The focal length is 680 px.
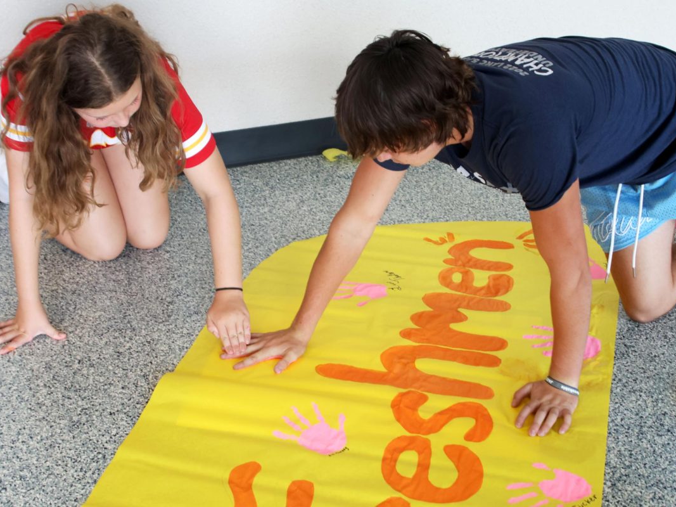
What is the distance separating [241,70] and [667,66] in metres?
1.18

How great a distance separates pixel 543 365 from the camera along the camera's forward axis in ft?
3.88

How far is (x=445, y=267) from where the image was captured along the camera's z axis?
58.0 inches

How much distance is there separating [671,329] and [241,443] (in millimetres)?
841

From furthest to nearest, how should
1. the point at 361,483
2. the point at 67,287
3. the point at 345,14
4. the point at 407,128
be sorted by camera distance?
the point at 345,14 > the point at 67,287 > the point at 361,483 > the point at 407,128

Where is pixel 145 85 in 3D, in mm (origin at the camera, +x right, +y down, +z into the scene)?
(-306, -266, 1083)

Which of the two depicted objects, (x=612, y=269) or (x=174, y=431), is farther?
(x=612, y=269)

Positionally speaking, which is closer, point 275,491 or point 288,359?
point 275,491

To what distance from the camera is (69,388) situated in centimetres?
120

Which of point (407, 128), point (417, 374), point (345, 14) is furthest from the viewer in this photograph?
point (345, 14)

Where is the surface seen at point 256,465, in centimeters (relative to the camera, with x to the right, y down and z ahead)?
(-12, 32, 102)

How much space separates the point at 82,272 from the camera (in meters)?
1.54

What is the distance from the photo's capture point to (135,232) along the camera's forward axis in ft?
5.18

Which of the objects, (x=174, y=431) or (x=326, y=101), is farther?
(x=326, y=101)

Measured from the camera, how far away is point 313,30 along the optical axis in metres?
1.91

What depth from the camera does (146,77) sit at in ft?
3.53

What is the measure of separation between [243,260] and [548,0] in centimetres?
118

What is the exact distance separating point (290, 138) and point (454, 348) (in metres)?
1.04

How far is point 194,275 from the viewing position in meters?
1.51

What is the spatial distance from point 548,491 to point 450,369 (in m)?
0.29

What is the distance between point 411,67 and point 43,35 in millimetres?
659

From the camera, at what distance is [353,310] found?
135cm

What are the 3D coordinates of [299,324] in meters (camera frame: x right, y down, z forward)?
(-0.07, 0.13, 1.23)
